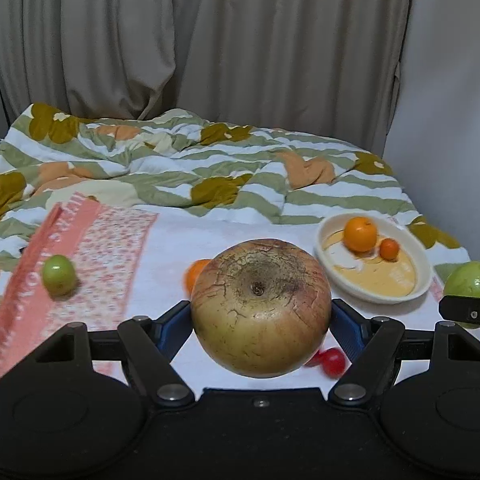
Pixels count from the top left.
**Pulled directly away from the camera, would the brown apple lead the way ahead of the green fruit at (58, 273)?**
no

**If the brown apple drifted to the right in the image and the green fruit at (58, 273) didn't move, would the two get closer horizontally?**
no

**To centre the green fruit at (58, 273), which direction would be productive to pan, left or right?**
left

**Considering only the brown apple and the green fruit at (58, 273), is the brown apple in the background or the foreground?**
the foreground

